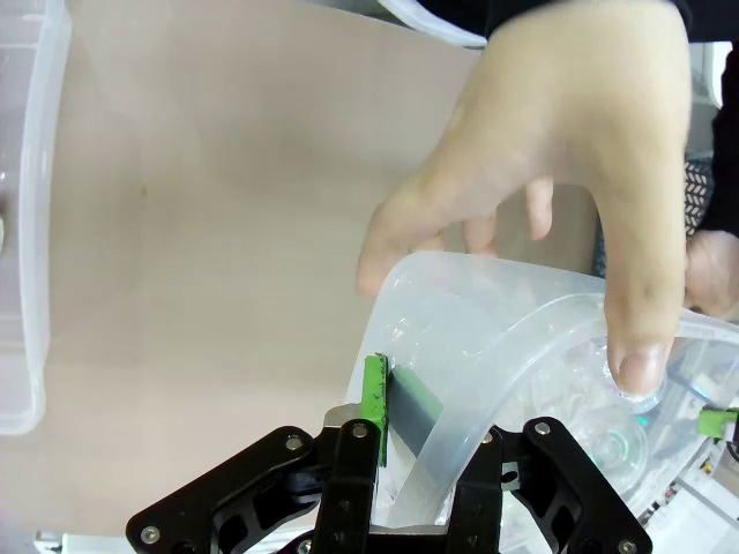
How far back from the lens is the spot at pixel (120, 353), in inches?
Roughly 13.1 inches
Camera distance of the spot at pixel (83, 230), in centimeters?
Roughly 28.6 centimeters
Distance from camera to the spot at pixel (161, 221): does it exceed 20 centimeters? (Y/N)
Y
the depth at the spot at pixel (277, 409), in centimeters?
Roughly 41.6 centimeters
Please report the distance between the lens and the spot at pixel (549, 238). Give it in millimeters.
Roughly 474 millimeters
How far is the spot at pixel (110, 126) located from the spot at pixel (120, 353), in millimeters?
Roughly 200 millimeters
